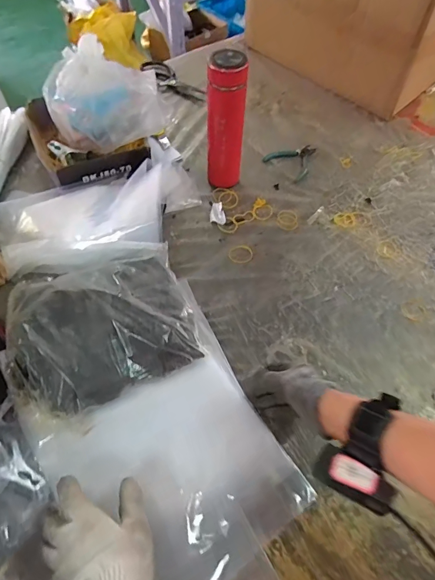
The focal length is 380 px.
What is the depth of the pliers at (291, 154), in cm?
82.2
